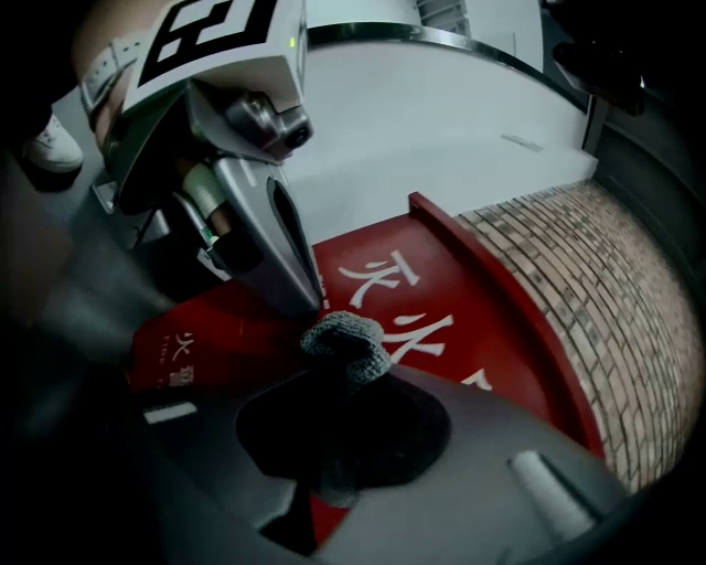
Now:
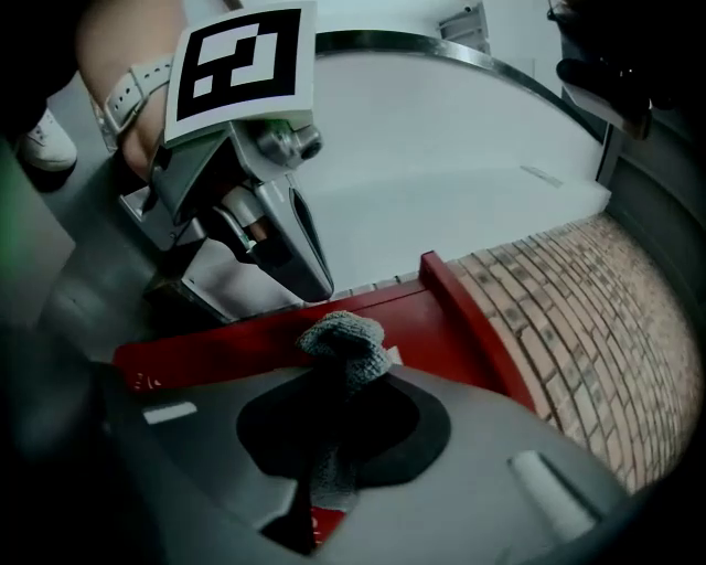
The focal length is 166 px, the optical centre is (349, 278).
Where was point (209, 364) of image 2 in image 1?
[243, 299]
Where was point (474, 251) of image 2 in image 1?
[462, 212]
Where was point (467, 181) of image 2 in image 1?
[448, 149]
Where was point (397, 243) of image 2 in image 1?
[391, 207]
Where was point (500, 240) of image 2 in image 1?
[485, 202]
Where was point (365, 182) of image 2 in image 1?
[358, 155]
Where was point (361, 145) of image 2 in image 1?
[351, 124]
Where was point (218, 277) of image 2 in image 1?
hidden
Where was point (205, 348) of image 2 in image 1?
[238, 289]
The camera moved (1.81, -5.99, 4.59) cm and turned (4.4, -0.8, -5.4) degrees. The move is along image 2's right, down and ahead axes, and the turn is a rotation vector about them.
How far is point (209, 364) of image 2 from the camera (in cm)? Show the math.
Match in image 1: (243, 299)
Lens distortion: too large to triangulate
Depth by eye ≈ 12.5 cm
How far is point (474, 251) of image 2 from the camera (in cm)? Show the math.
Match in image 1: (462, 212)
Lens distortion: too large to triangulate
Depth by eye ≈ 41.5 cm
